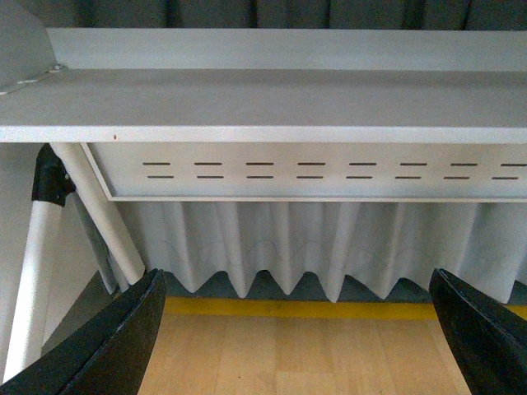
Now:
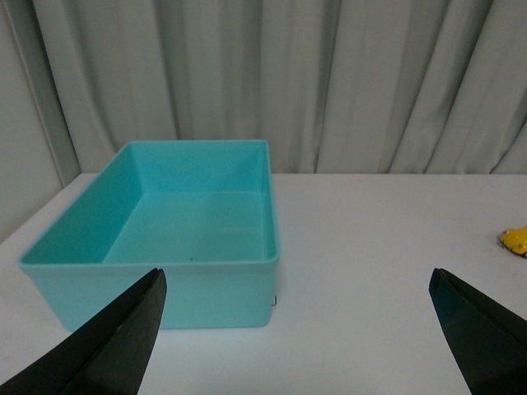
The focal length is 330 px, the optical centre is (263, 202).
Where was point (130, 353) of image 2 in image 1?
on the gripper
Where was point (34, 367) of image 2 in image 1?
on the gripper
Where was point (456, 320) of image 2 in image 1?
on the gripper
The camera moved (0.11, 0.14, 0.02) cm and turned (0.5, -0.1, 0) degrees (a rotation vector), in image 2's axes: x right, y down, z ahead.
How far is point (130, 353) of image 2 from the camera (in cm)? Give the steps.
In image 1: it moves with the camera, so can't triangulate
Depth by eye ≈ 8.0 cm
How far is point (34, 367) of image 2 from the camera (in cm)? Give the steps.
In image 1: it moves with the camera, so can't triangulate
Depth by eye ≈ 6.1 cm
